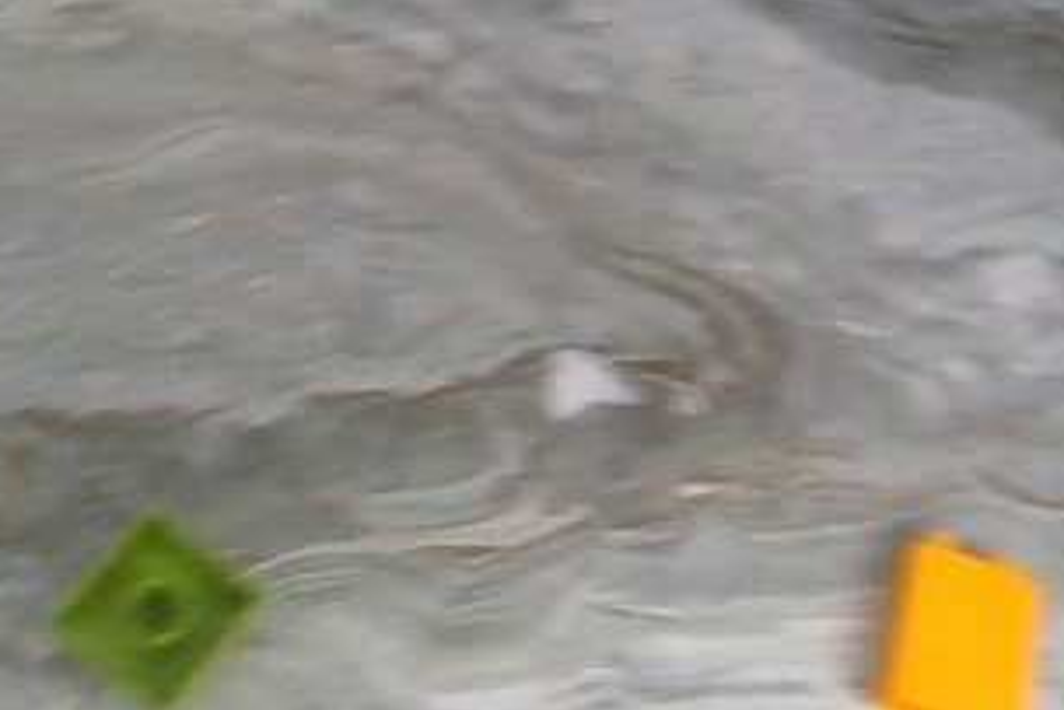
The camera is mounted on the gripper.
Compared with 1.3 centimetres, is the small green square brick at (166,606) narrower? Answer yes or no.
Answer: No.
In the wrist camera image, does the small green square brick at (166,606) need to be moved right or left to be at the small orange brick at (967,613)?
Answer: Right.
